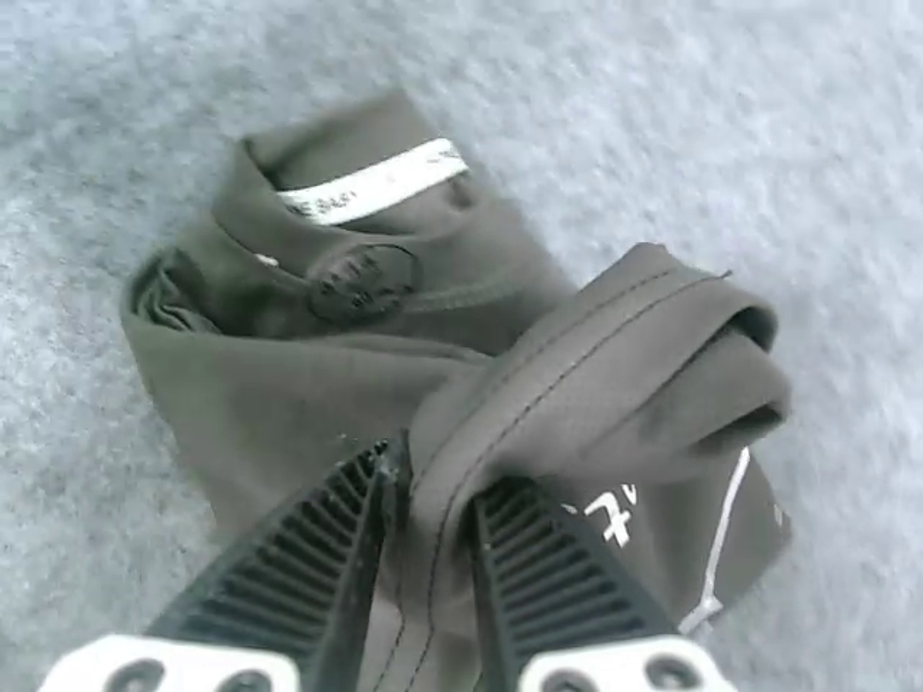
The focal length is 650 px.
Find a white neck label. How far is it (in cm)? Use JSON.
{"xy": [372, 186], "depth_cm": 17.0}
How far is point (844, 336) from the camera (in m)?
0.22
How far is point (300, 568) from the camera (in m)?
0.09
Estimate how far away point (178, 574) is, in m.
0.19
